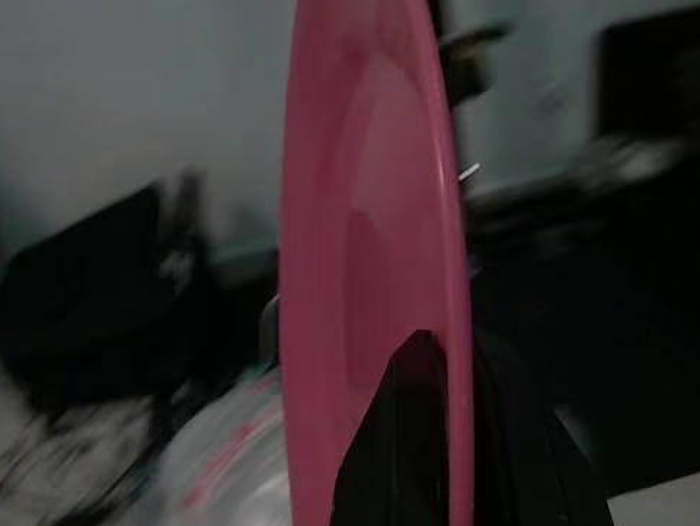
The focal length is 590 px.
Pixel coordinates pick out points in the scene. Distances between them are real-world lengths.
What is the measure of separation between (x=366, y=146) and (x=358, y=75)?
0.018m

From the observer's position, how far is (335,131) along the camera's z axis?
0.177 meters

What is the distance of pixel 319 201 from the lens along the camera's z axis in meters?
0.194

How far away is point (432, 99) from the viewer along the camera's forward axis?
0.253 ft

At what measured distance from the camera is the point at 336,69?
0.549ft

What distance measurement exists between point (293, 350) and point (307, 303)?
0.077ft

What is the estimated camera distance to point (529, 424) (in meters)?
0.074

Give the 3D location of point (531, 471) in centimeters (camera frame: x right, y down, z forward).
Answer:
(2.1, 2.4, 6.8)

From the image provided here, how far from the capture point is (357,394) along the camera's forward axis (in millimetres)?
174

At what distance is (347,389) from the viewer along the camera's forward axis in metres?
0.181

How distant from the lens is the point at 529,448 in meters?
0.071

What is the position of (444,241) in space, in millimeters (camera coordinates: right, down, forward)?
(12, -3, 74)

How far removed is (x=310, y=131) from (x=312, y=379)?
84 mm

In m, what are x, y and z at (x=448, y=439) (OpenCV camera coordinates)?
(0.012, 0.022, 0.072)

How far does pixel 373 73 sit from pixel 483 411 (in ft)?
0.315

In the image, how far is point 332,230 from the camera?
0.612ft
